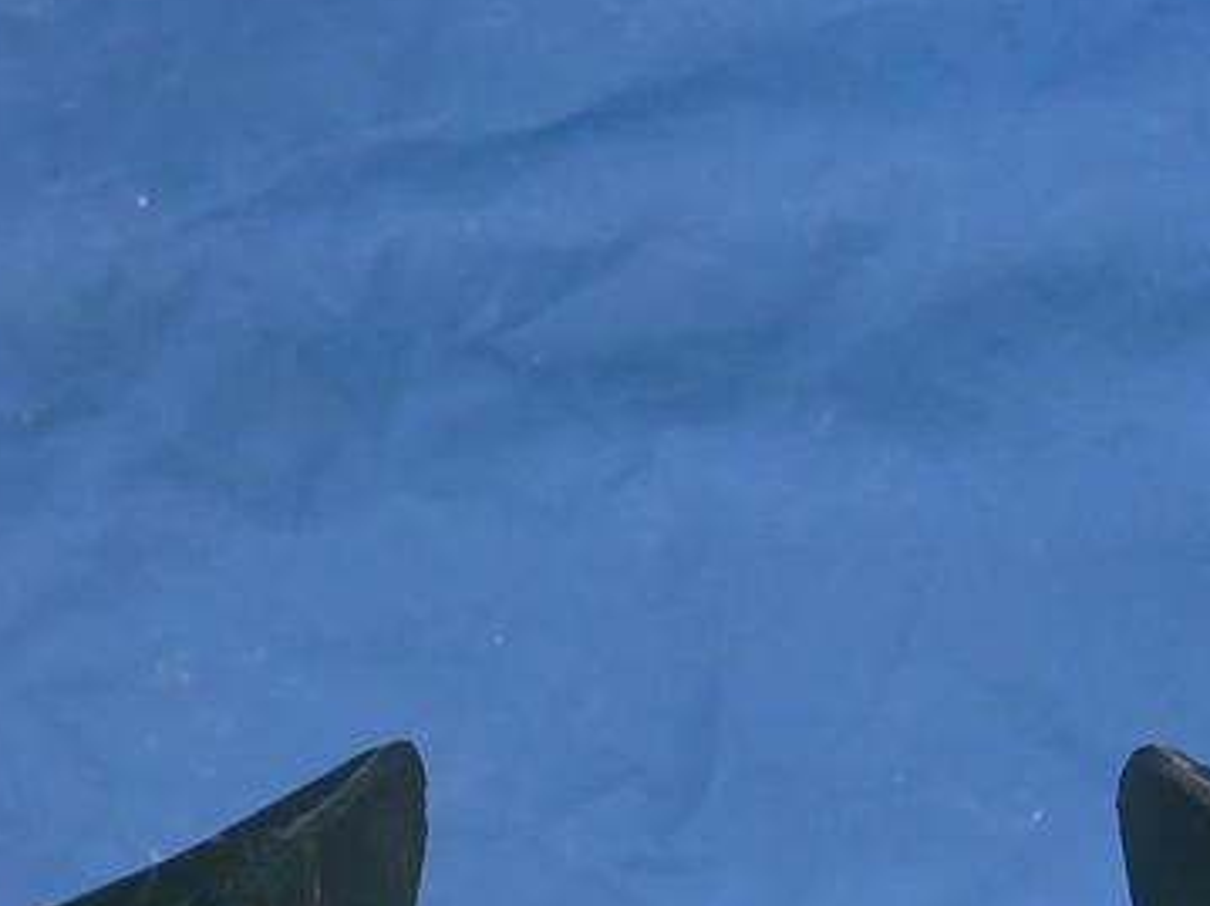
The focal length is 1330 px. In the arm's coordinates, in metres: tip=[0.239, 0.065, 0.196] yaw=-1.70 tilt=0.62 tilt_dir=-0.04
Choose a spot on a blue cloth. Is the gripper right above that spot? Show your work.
Blue cloth: pixel (736, 321)
Where the gripper would land: (824, 497)
Error right in the picture ≈ -0.022 m
Error up in the picture ≈ 0.042 m
Picture right, in the arm's axes = (cos(yaw), sin(yaw)) = (cos(-1.70), sin(-1.70)) = (-0.129, -0.992)
Picture up, in the arm's axes = (-sin(yaw), cos(yaw)) = (0.992, -0.129)
Move = error right × picture right + error up × picture up = -0.022 × (-0.129, -0.992) + 0.042 × (0.992, -0.129) = (0.045, 0.016) m
Goal = tip + move = (0.239, 0.065) + (0.045, 0.016) = (0.284, 0.081) m
Distance to move = √(0.045² + 0.016²) = 0.048 m
Lined up (within 0.02 m)? 0.048 ≥ 0.02, so no
